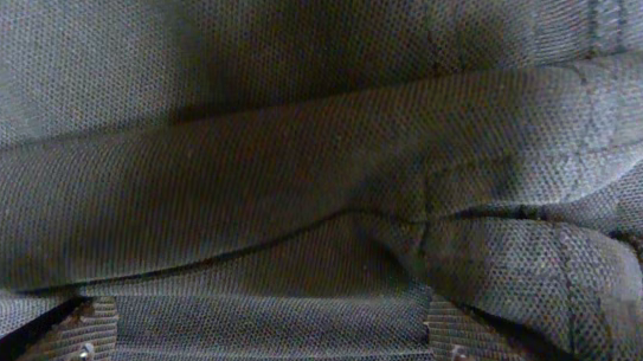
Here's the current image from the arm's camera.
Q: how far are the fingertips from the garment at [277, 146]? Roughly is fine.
Estimated at 4 centimetres.
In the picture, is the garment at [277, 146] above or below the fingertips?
The garment at [277, 146] appears above the fingertips in the picture.
